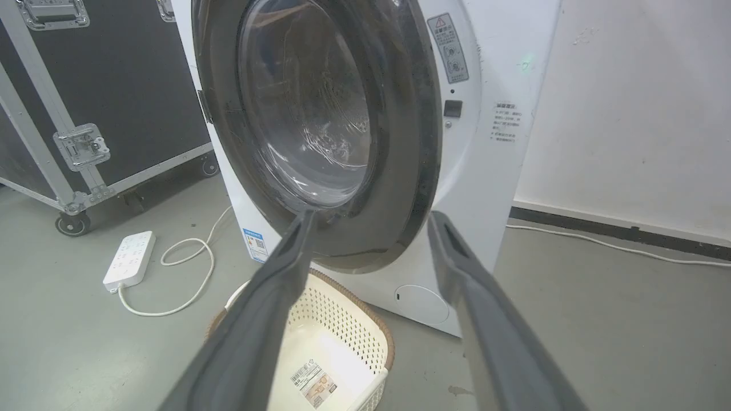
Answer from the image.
| z offset the spot at 655,107 from the spot at 476,93 | 299 mm |
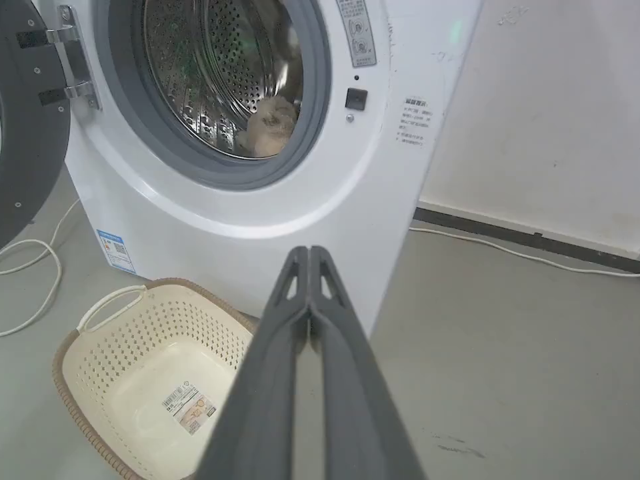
| z offset the spot at 618,323 from the spot at 261,290 | 190 mm |
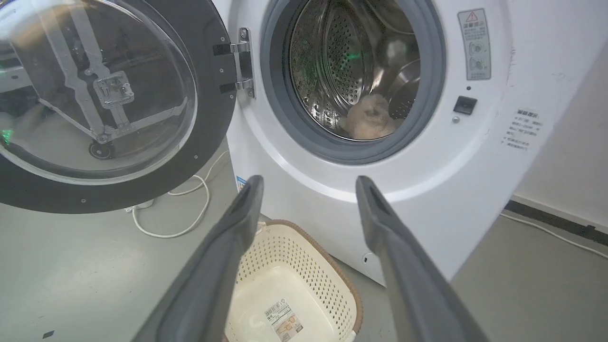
| z offset the spot at 518,223 from the spot at 153,268 | 127 mm |
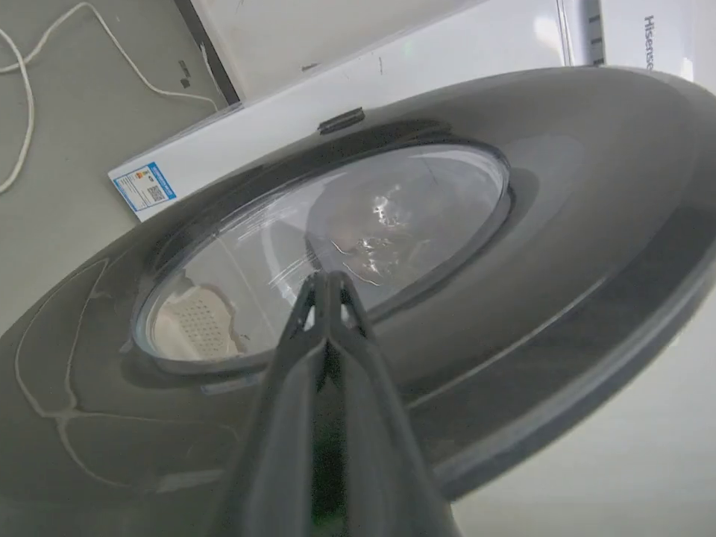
| z offset the spot at 193,80 from the spot at 74,222 | 316 mm |
